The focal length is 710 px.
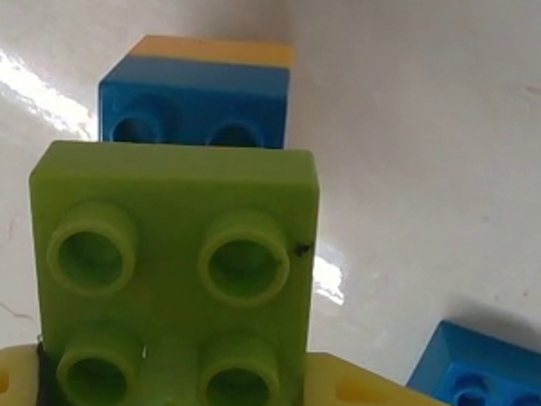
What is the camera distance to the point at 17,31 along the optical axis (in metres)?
0.186

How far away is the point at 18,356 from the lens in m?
0.086

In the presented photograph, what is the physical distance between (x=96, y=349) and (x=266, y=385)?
2.0 centimetres

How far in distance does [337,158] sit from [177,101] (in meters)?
0.091

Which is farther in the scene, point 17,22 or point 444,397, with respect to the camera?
point 444,397

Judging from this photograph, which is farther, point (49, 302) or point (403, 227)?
point (403, 227)

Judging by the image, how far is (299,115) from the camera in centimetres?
19.3

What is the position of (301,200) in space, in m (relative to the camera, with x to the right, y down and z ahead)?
(0.003, 0.000, 0.076)

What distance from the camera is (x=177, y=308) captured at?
0.079 m

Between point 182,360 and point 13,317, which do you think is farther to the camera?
point 13,317

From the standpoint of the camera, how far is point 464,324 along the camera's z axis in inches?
8.59

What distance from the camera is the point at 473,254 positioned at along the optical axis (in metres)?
0.208

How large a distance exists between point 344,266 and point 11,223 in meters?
0.102

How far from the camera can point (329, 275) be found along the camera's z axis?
214 millimetres

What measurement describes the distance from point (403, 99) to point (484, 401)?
0.277 feet

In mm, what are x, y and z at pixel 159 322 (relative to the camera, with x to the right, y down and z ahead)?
(-13, 13, 80)

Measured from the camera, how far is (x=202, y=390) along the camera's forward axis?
79 mm

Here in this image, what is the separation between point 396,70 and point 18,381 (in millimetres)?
135

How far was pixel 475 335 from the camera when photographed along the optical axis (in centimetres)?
21.7

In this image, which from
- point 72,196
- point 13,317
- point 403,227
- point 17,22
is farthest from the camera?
point 13,317

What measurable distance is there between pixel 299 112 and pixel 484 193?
0.054 m

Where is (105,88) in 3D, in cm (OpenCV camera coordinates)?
(-2.7, -1.9, 11.4)

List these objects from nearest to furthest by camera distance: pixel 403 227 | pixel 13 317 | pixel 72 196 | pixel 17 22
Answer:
pixel 72 196
pixel 17 22
pixel 403 227
pixel 13 317
